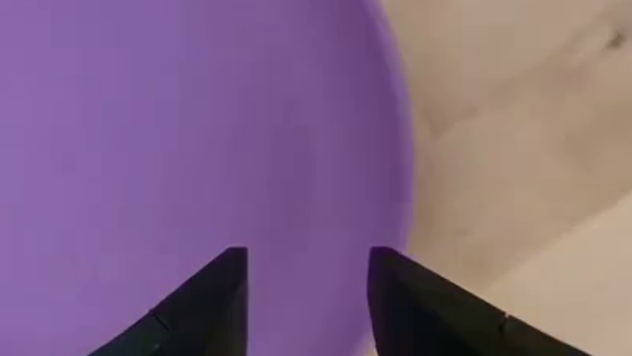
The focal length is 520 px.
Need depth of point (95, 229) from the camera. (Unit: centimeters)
15
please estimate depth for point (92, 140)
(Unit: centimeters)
14
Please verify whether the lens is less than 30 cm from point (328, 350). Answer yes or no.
yes
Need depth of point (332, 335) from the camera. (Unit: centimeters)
15
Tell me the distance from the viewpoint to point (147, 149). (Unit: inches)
6
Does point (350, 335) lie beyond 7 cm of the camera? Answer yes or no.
yes
